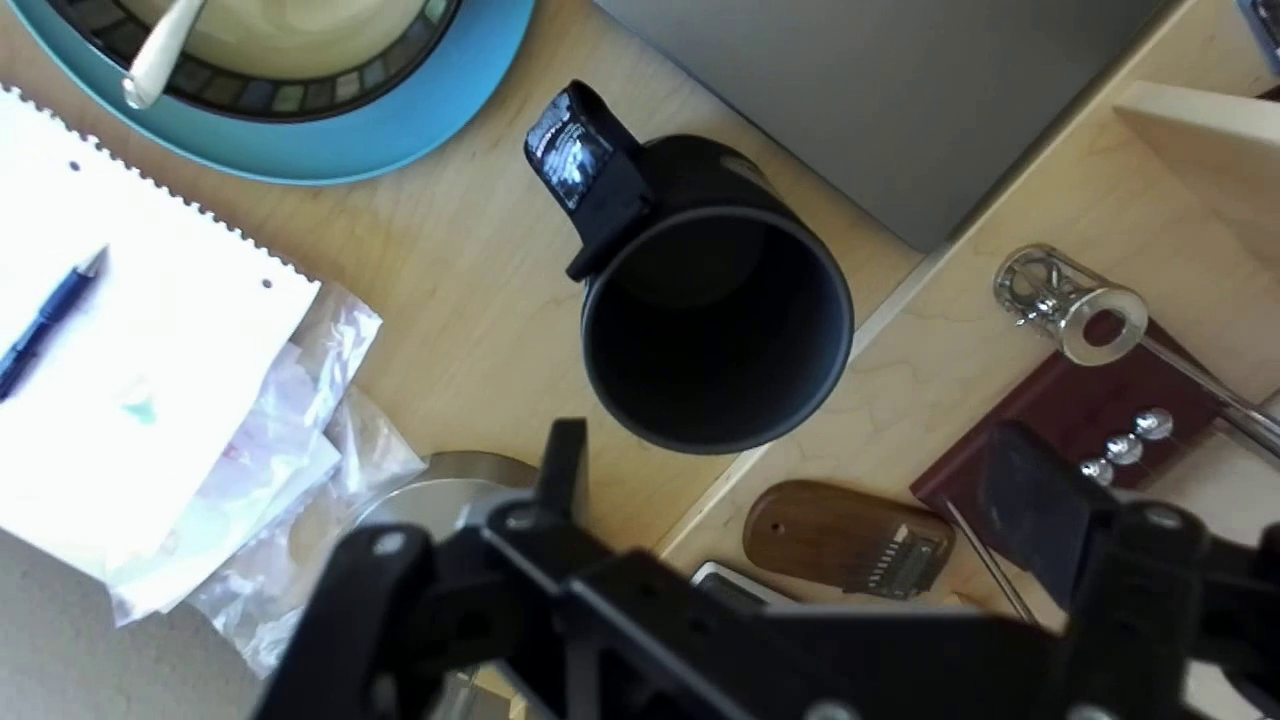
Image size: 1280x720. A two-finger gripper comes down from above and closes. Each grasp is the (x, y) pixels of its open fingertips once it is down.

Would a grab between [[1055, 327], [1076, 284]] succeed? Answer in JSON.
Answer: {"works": false, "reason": "too_narrow"}

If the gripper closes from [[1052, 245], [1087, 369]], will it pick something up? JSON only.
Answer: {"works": true}

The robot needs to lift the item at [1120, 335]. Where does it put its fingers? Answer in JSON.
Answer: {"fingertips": [[1031, 355], [1109, 255]]}

